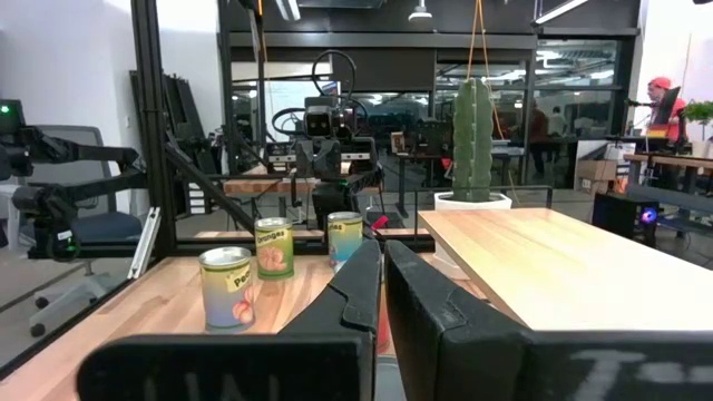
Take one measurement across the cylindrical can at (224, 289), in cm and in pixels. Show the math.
Physical span ≈ 6.1 cm
Opposite edges: (202, 291), (251, 288)
Span in the image = √((251 − 202)² + (291 − 288)²) = 49 px
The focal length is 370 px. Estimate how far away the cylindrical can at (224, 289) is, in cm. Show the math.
Distance from the camera = focal length × physical span / span in the image = 370 × 6.1 / 49 = 46.1 cm
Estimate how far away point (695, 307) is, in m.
0.24
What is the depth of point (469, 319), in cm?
6.3
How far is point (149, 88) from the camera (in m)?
0.68
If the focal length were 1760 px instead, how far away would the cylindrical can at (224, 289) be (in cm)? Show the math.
Distance from the camera = focal length × physical span / span in the image = 1760 × 6.1 / 49 = 219.1 cm
